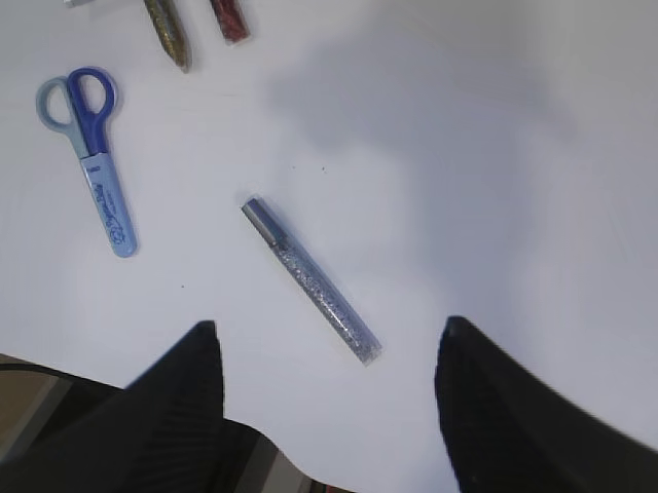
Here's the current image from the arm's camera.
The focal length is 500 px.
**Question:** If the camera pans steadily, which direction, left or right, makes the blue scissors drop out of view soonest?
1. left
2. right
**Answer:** 2. right

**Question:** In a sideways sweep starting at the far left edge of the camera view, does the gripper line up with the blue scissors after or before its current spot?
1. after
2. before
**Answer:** 2. before

